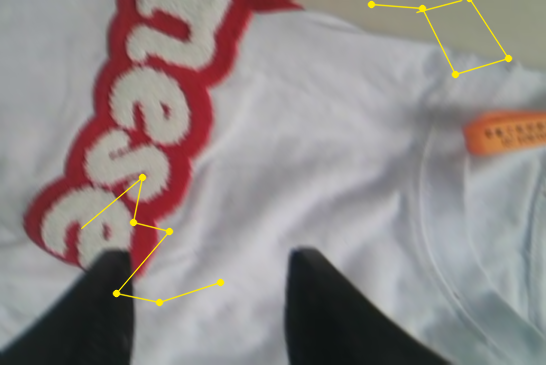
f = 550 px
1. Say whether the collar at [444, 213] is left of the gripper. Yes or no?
No
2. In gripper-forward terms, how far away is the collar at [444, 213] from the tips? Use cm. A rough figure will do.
12 centimetres in the pointing direction.
